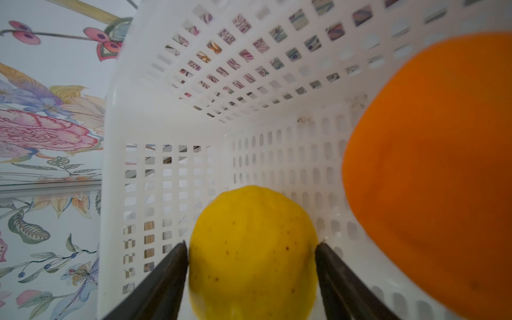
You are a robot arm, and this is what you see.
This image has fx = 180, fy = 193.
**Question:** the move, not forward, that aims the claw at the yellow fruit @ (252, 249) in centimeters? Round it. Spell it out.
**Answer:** zero centimetres right, two centimetres up

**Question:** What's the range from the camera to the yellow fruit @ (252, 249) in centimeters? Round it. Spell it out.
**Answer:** eight centimetres

